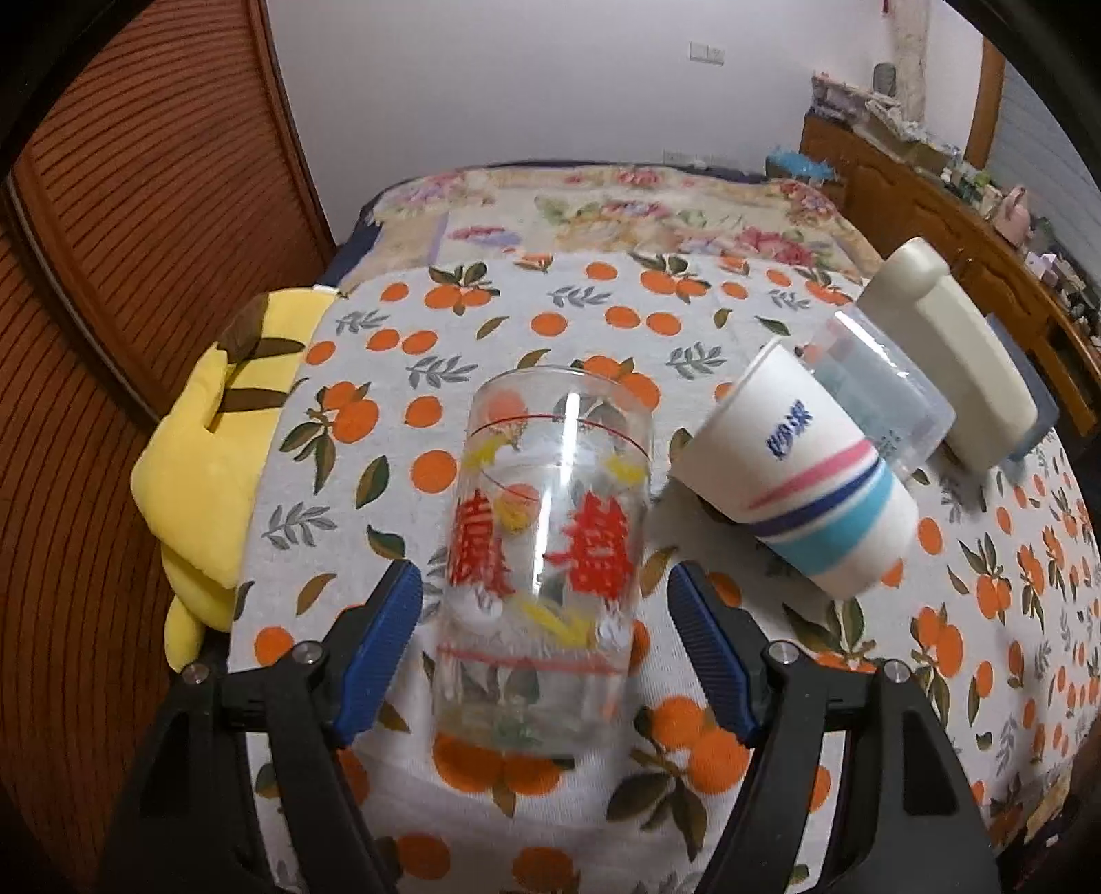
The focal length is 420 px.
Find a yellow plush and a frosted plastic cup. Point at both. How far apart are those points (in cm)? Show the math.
Yellow plush: pixel (197, 473), depth ≈ 26.5 cm
Frosted plastic cup: pixel (552, 492), depth ≈ 10.8 cm
Difference in the image plane ≈ 29.4 cm
Depth difference = 26.5 - 10.8 = 15.7 cm
Total distance = √(difference in the image plane² + depth difference²) = √(29.4² + 15.7²) = 33.3 cm
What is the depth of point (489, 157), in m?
1.58
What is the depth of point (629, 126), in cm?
148.6
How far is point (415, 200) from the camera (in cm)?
90.4
